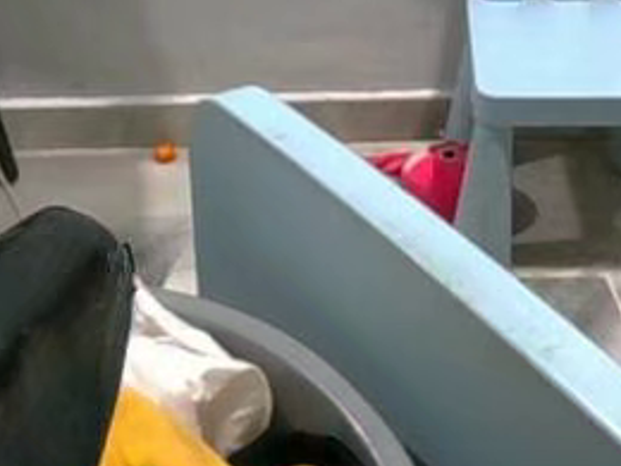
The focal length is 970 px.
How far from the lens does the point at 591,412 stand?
13.03 inches

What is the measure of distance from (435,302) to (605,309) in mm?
939

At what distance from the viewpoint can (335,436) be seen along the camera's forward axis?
1.357 feet

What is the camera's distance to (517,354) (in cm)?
35.4

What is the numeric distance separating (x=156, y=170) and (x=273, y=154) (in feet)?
3.503

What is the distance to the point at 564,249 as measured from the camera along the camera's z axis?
1.346 m

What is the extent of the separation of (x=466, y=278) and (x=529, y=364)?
0.158ft

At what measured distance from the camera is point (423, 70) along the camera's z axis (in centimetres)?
147.8

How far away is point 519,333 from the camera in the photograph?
1.180ft

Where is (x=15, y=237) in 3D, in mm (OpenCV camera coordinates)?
(-28, 0, 95)

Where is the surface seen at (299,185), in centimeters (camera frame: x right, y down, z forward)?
(-0.5, -2.2, 44.7)

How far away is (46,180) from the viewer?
1.501 metres

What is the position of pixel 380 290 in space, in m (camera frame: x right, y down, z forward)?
(0.030, 0.024, 0.414)

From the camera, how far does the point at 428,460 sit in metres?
0.408

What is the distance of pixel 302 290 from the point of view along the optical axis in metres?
0.470

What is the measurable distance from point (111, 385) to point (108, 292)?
0.034ft

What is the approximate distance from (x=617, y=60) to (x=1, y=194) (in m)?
0.906

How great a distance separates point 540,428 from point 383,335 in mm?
92
